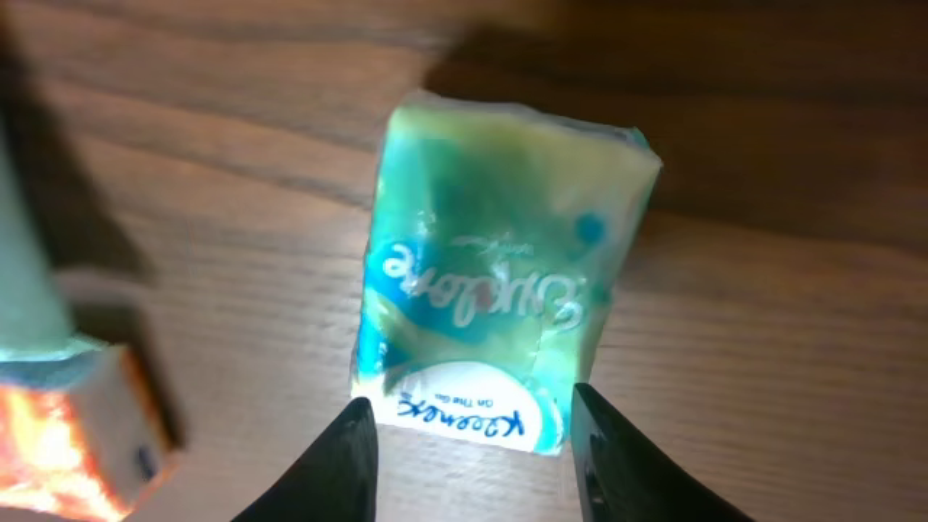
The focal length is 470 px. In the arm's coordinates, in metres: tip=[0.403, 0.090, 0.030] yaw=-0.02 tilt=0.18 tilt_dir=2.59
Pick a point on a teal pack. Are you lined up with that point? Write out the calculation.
Teal pack: at (514, 186)
Where the gripper would land: (461, 422)
Offset right in the picture ≈ 0.009 m
Offset up in the picture ≈ 0.049 m
Picture right, in the arm's axes = (cos(yaw), sin(yaw)) = (cos(-0.02), sin(-0.02)) = (1.000, -0.020)
Picture up, in the arm's axes = (-sin(yaw), cos(yaw)) = (0.020, 1.000)
Move = offset right × picture right + offset up × picture up = 0.009 × (1.000, -0.020) + 0.049 × (0.020, 1.000) = (0.010, 0.049) m
Goal = tip + move = (0.403, 0.090) + (0.010, 0.049) = (0.413, 0.139) m
Length of the move = √(0.010² + 0.049²) = 0.050 m
Lined up (within 0.02 m)? 0.050 ≥ 0.02, so no
